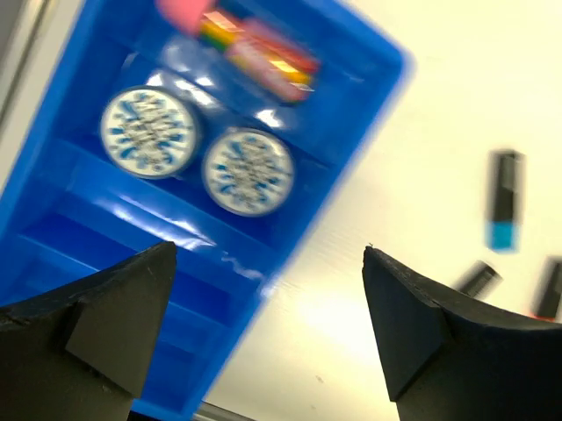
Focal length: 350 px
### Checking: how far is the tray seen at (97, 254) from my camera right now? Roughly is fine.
about 0.29m

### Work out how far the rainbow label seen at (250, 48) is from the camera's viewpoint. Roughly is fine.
about 0.26m

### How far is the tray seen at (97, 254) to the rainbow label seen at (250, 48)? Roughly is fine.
about 0.21m

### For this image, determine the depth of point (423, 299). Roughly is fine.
about 0.09m

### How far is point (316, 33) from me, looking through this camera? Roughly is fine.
about 0.26m

